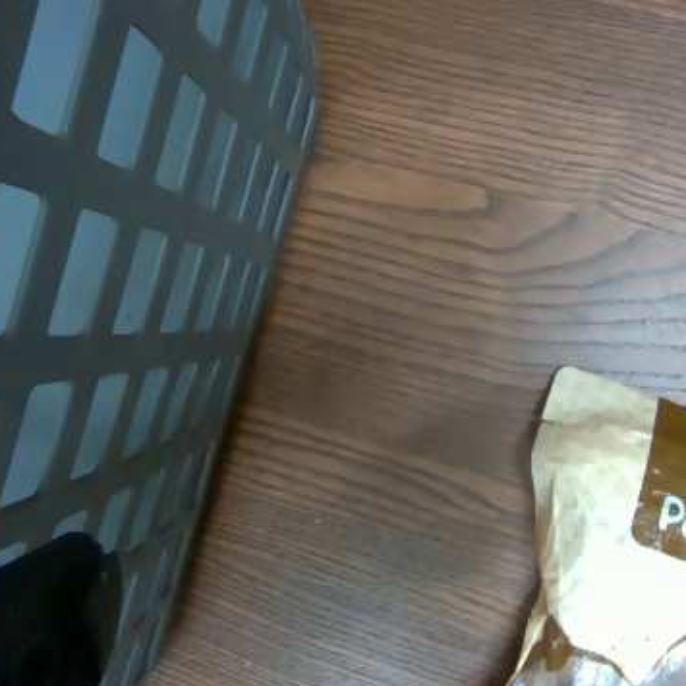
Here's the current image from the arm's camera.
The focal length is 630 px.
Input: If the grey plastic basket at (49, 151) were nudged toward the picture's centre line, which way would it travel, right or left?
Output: right
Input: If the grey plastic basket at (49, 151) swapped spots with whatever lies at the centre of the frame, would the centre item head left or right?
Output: left
